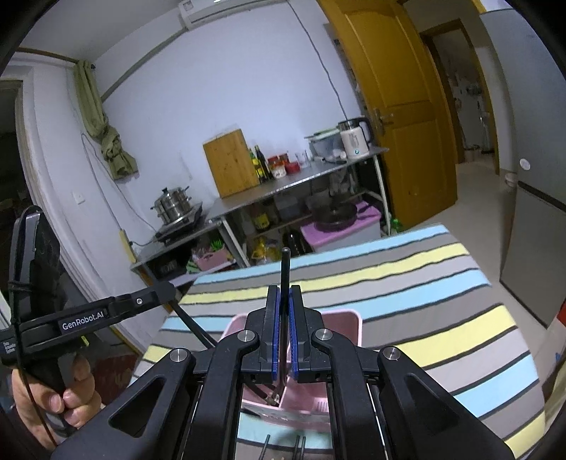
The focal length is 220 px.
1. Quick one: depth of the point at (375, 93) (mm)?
About 1113 millimetres.
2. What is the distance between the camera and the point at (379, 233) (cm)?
The depth is 138.4 centimetres.
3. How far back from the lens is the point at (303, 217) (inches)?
The camera is 61.4 inches from the point at (303, 217).
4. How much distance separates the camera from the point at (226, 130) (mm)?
It's about 1420 millimetres away.
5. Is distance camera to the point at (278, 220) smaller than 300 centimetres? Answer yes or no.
yes
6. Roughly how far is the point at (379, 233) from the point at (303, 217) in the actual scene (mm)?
approx 550 millimetres
